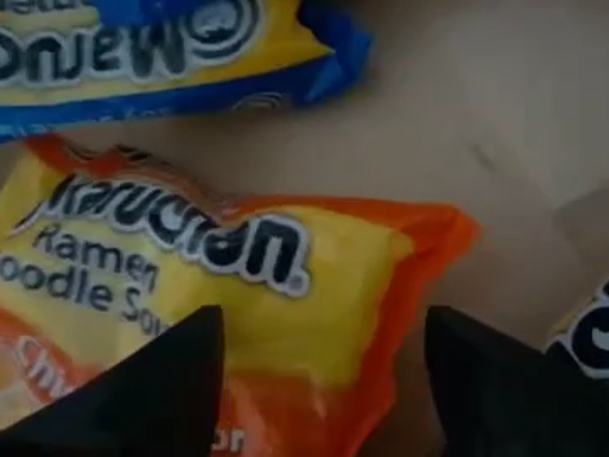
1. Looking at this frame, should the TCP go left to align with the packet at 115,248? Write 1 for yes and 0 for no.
1
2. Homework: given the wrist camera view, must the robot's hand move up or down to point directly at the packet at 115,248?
The answer is up.
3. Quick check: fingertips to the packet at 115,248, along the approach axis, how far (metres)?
About 0.010 metres.
